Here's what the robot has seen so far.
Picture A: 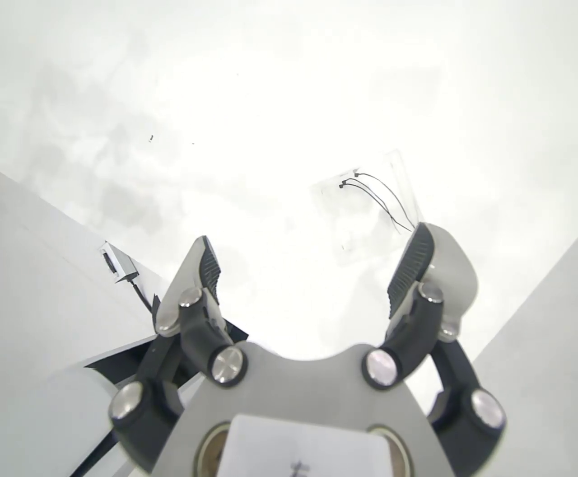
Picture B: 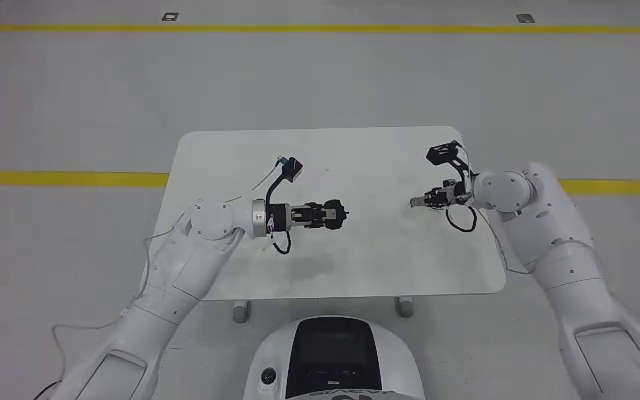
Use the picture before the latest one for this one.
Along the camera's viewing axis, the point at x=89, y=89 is 32.4 centimetres out.
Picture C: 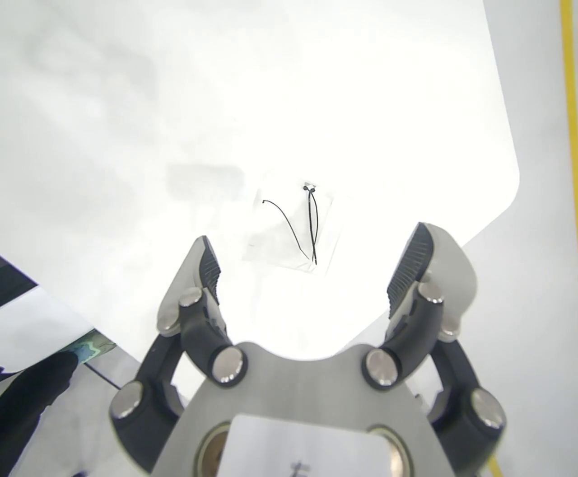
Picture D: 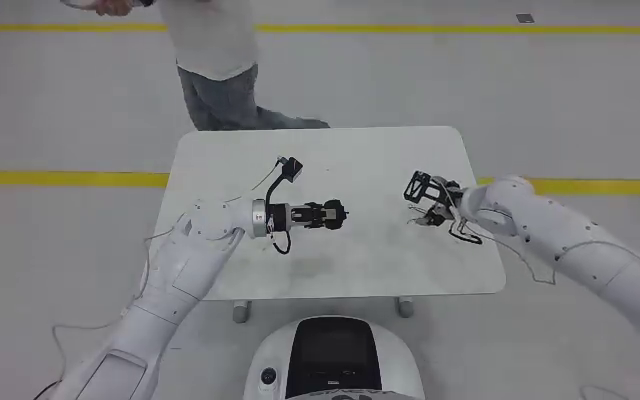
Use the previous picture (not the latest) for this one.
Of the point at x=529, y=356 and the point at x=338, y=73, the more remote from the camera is the point at x=529, y=356.
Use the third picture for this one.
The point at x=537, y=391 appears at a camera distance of 171.9 centimetres.
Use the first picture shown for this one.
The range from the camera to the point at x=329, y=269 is 26.1 centimetres.
